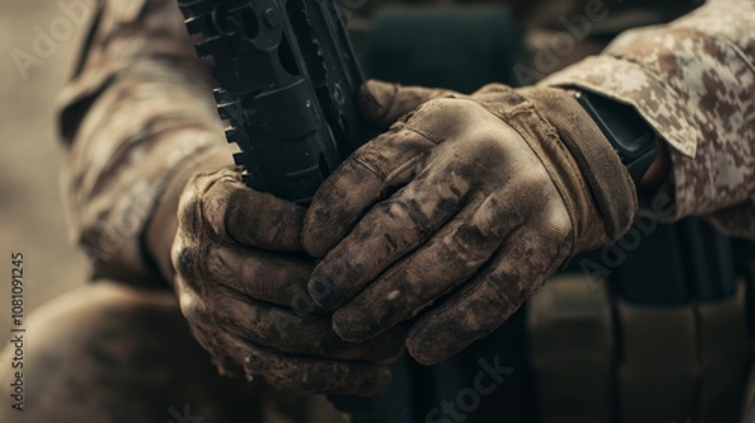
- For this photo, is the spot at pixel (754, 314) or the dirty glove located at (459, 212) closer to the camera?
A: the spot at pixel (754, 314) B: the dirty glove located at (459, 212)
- B
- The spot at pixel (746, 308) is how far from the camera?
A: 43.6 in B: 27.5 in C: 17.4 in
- A
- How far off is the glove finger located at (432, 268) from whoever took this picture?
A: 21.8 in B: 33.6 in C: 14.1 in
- B
